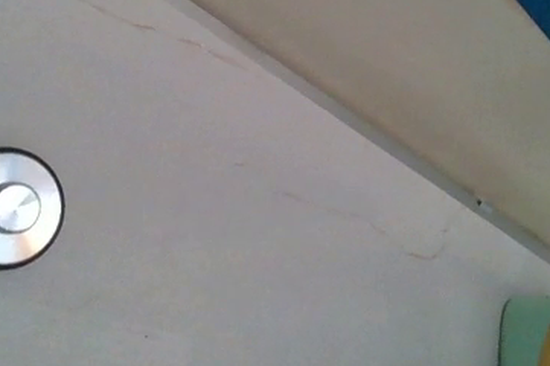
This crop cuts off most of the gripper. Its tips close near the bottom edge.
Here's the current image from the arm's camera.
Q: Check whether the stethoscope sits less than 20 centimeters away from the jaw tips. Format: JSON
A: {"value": true}
